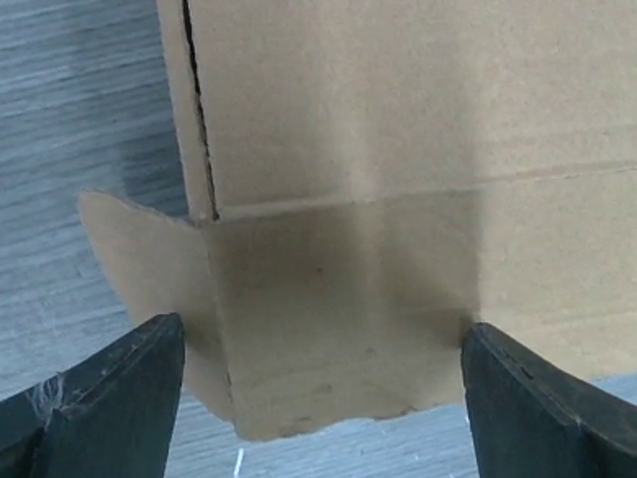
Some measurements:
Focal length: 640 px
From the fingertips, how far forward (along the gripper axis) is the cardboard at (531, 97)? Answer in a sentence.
Ignoring sideways offset, the cardboard is ahead of the fingertips along the gripper's axis by 3.8 centimetres.

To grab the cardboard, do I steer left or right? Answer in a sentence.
The lateral correction needed for the cardboard is to the right.

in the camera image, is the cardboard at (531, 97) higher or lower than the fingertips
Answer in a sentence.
The cardboard at (531, 97) is higher in the camera image.

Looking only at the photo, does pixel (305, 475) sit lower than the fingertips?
Yes.

